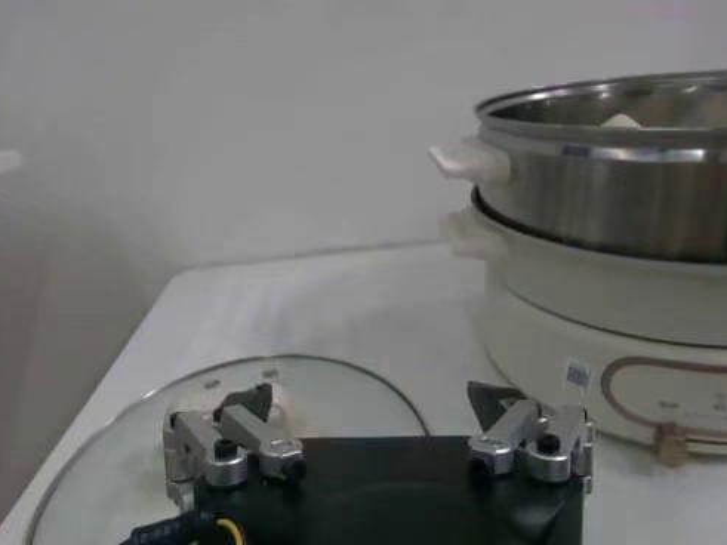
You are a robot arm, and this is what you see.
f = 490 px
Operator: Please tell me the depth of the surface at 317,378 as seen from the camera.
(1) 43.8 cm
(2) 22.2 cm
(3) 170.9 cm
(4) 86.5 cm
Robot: 1
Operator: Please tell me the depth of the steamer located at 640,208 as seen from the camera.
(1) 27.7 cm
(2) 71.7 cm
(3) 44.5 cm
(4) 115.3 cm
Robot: 1
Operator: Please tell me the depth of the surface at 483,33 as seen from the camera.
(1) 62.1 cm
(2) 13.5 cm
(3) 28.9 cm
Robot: 1
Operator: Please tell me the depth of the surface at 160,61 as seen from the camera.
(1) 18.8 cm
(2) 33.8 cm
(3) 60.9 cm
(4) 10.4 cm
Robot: 3
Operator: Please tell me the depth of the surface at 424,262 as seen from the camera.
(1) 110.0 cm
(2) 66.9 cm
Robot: 2
